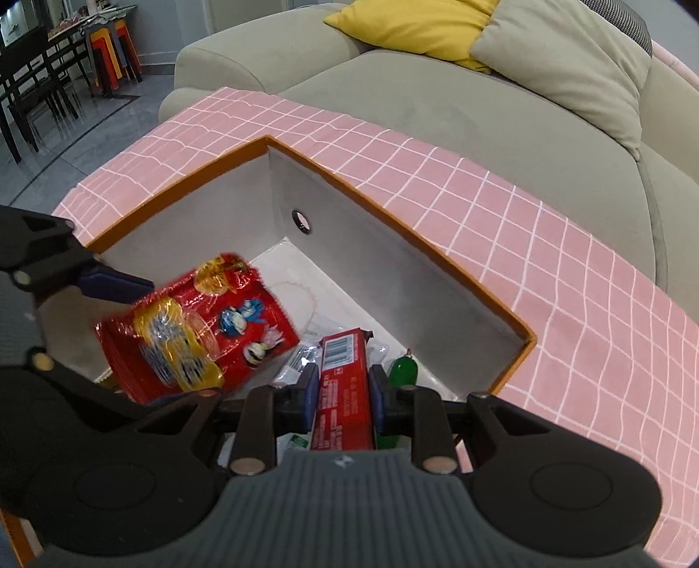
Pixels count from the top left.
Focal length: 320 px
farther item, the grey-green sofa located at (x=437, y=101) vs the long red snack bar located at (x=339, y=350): the grey-green sofa
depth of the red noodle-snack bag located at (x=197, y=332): 16.2 cm
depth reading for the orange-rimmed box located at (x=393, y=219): 16.4 cm
